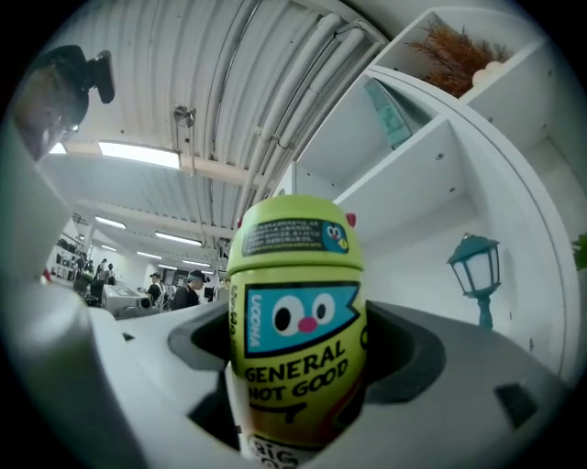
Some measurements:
**What depth would a depth sensor at the camera report for the cup near column 298, row 330?**
0.056m

**What's the depth of the spot at column 236, row 123 in this frame?**
1.154m

**From the camera's point of view, which is nearer: the spot at column 284, row 359 or the spot at column 415, row 251?**
the spot at column 284, row 359

**What is the Euclidean distance between the cup near column 298, row 330 and the spot at column 331, row 116?**
0.516m

**Say which is more distant from the camera: the spot at column 274, row 167 or the spot at column 390, row 133.**
the spot at column 274, row 167

**i need the depth for the spot at column 303, row 160**
0.512m

**Along the viewing direction, how far away is the spot at column 331, row 116?**
0.352m

